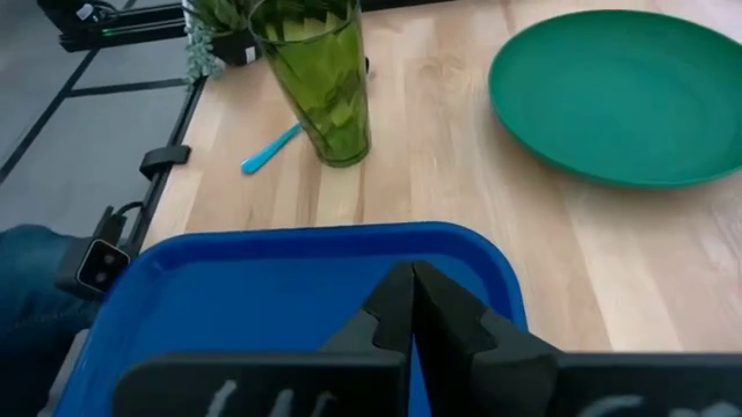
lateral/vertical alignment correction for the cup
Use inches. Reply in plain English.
1.7 in to the left and 2.5 in up to line up with the cup.
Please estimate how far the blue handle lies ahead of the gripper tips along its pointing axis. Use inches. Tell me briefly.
12.3 in or so.
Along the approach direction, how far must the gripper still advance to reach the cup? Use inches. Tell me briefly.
Estimated 8.4 in.
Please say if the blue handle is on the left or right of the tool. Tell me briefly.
Left, judging by the image.
